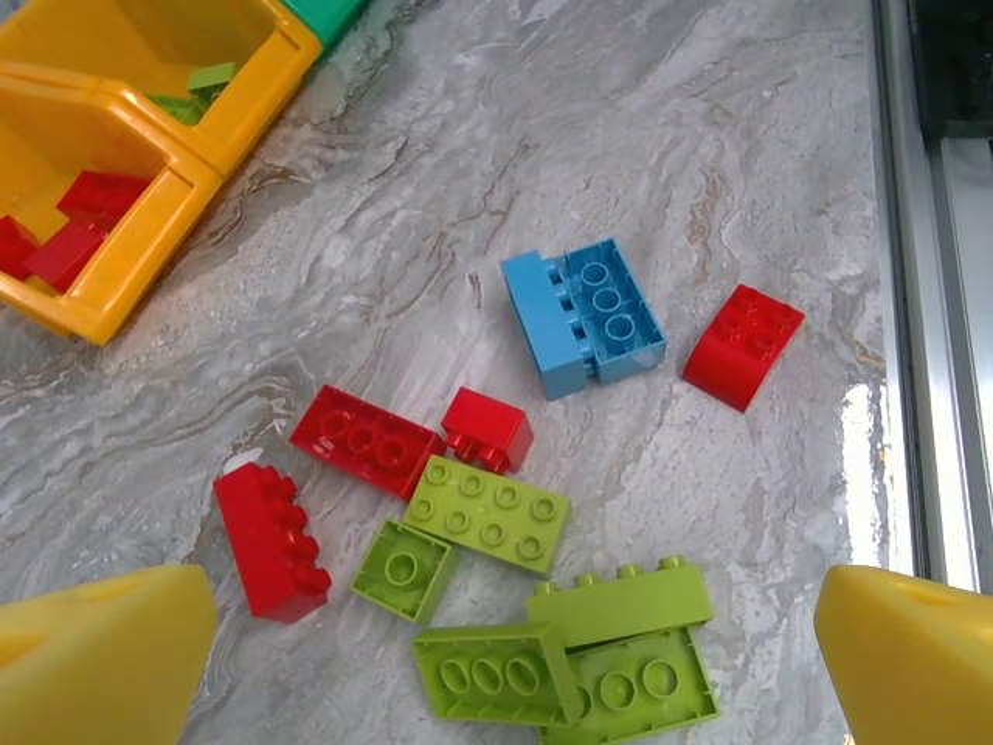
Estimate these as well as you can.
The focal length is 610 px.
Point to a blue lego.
column 587, row 318
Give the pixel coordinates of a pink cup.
No pink cup in this image.
